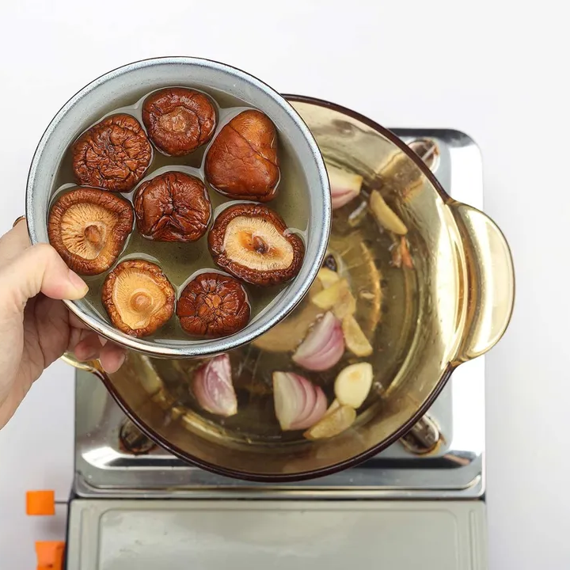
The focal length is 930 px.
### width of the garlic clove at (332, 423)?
0.6 inches.

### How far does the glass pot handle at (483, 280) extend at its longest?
3.2 inches.

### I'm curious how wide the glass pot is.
9.1 inches.

